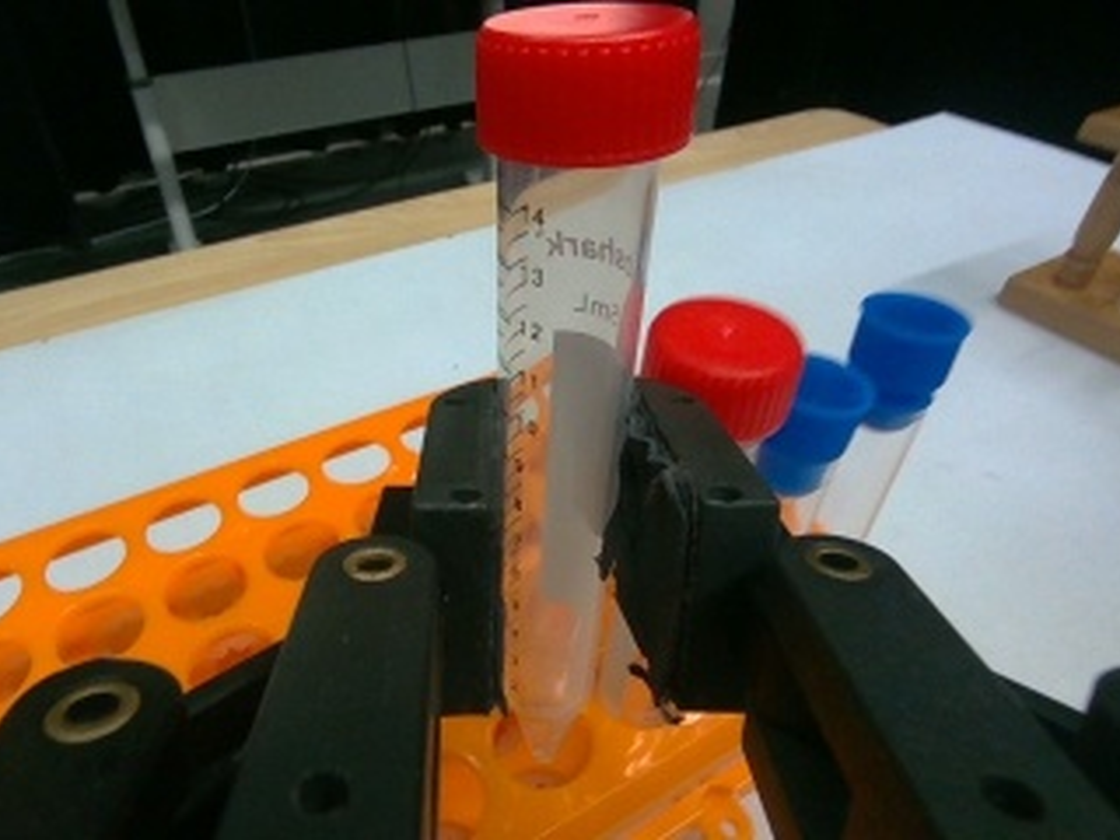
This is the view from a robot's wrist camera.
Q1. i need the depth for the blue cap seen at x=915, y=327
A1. Approximately 119 mm

